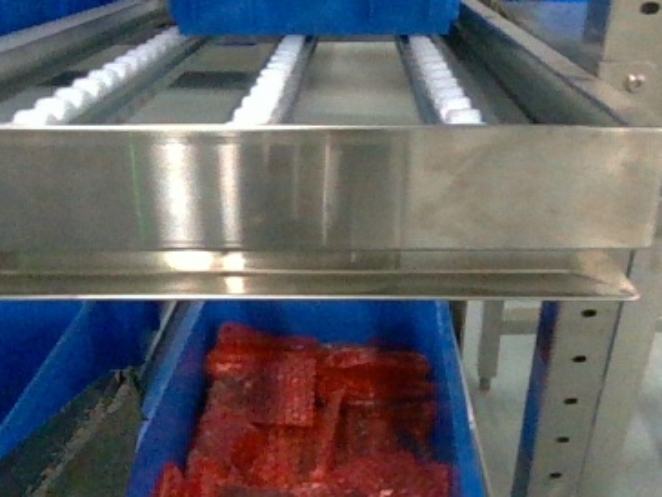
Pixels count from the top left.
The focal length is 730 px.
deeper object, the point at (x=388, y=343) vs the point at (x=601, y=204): The point at (x=388, y=343)
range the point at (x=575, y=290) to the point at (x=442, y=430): 469mm
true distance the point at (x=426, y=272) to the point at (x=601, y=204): 98mm
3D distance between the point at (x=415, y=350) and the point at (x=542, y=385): 406mm
